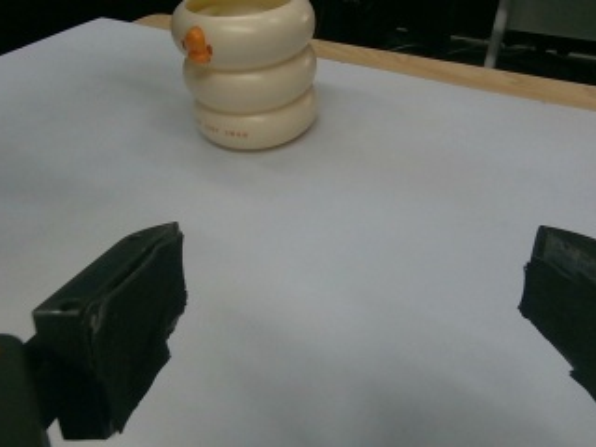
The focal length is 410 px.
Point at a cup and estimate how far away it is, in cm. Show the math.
Location: (250, 79)
Endpoints: (183, 75), (313, 75)
Size in the image = 313 - 183 = 130 px
True size ≈ 9.4 cm
Distance = focal length * true size / size in the image = 410 * 9.4 / 130 = 29.6 cm
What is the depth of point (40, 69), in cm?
46.2
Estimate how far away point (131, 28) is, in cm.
54.9
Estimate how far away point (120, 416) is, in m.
0.067
